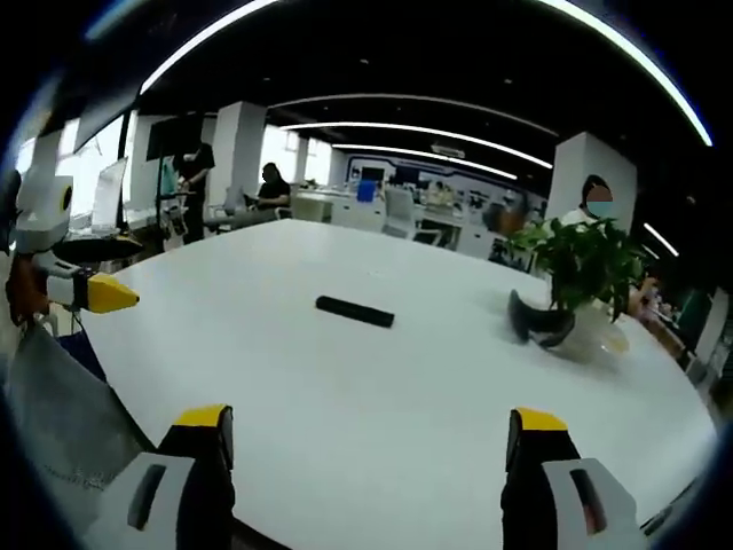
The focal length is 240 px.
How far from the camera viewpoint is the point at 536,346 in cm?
41.8

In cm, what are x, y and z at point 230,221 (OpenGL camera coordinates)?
(-157.8, 83.8, -236.7)

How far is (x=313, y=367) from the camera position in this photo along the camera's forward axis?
307 mm

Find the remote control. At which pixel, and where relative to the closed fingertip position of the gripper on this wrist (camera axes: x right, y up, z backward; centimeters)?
(354, 311), offset (-3.6, 2.4, -31.8)

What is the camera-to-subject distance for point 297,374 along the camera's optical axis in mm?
289

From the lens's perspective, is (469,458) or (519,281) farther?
(519,281)

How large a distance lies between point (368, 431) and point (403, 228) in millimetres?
2073

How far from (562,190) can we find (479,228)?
1500mm

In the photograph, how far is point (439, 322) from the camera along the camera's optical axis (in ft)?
1.52

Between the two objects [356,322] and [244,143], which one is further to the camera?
[244,143]

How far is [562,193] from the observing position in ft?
7.24

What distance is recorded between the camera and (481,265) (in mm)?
952

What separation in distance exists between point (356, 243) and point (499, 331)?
2.132 feet

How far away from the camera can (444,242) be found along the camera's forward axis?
103.47 inches

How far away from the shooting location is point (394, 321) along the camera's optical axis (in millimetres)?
446

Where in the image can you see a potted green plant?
(586, 275)

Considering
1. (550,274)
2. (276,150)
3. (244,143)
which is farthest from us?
(276,150)

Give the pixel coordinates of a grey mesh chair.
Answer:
(62,424)

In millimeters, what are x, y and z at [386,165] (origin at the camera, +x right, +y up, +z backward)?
(446, 3083, -5175)

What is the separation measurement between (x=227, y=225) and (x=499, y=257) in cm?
339.3
